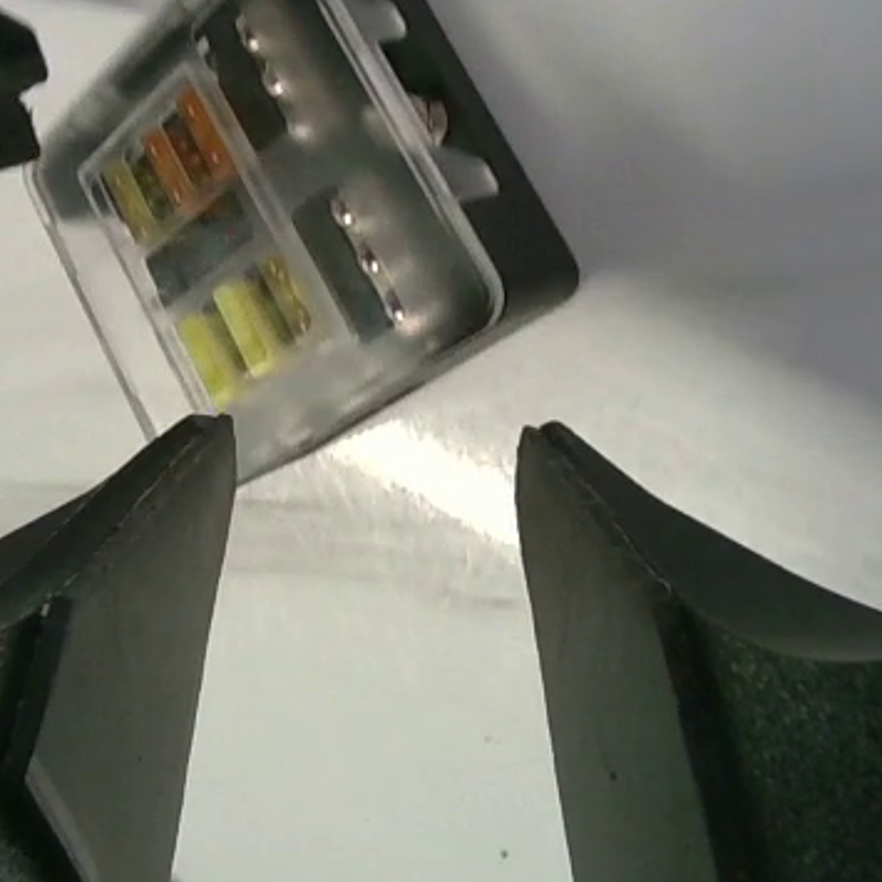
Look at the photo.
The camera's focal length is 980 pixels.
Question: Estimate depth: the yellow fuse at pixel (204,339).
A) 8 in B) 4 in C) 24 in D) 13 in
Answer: A

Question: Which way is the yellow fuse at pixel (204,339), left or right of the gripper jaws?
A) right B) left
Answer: B

